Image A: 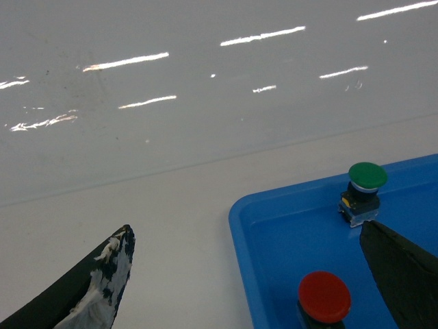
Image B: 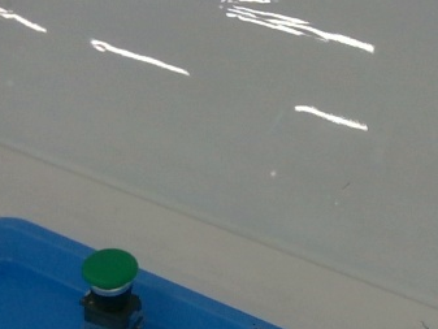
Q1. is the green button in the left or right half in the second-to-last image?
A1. right

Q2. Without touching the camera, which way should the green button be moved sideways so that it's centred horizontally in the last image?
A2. right

